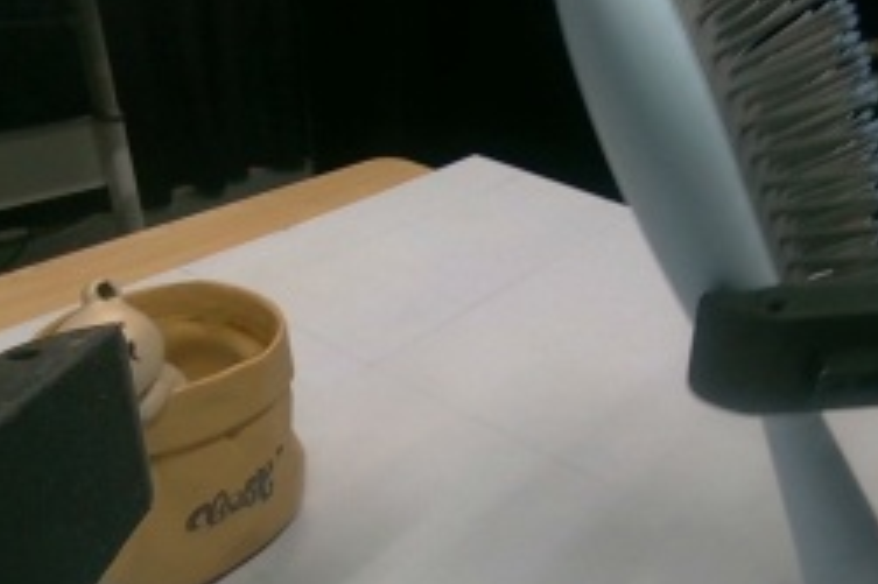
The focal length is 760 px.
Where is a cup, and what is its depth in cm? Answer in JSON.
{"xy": [201, 438], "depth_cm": 21.8}
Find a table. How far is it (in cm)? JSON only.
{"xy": [512, 557], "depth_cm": 27.1}
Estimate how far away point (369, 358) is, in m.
0.369
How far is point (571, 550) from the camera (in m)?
0.276
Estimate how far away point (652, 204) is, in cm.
12.9
